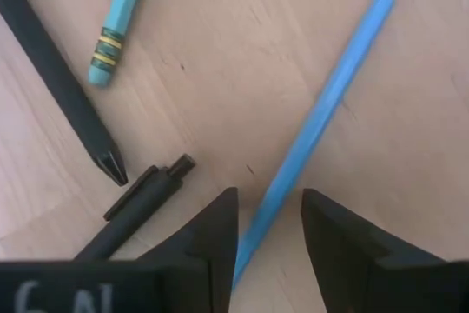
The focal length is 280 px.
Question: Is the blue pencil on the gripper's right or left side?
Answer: Confirmed: right.

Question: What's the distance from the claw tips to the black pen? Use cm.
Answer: Something like 4.9 cm.

